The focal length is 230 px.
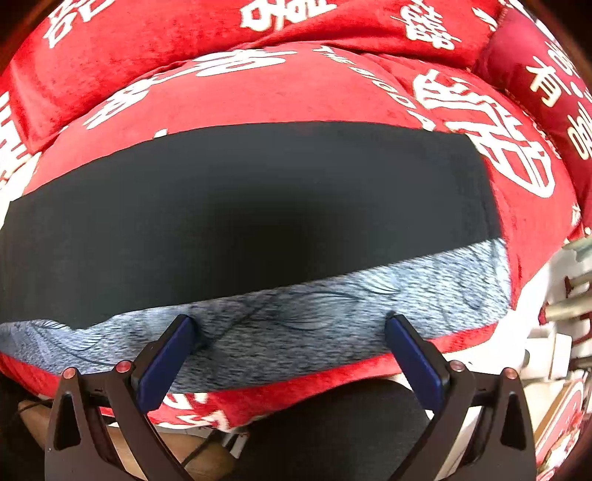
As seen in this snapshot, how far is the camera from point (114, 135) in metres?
0.173

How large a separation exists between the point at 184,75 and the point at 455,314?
0.421 metres

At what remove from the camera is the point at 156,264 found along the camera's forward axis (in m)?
0.107

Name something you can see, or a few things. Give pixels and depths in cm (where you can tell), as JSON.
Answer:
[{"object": "pants", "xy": [251, 218], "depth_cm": 11.4}, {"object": "red cushion", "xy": [281, 88], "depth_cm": 18.5}, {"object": "red backrest", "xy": [177, 33]}]

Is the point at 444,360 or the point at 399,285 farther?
the point at 399,285

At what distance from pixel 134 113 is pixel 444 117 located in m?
0.390

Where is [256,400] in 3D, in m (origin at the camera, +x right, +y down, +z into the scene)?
(-0.018, 0.081, 0.104)

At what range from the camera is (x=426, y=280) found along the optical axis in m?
0.114

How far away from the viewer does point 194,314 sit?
106 mm

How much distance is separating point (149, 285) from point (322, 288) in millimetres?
92

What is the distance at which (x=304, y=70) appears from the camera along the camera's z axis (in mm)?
214

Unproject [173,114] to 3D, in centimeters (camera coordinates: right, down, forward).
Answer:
(-11.7, -13.6, 17.4)

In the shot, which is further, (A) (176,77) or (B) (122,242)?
(A) (176,77)

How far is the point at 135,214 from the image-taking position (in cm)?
11.2

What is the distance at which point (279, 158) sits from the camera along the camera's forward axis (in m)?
0.122

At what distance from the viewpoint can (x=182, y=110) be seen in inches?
6.94

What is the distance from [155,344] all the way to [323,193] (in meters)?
0.110
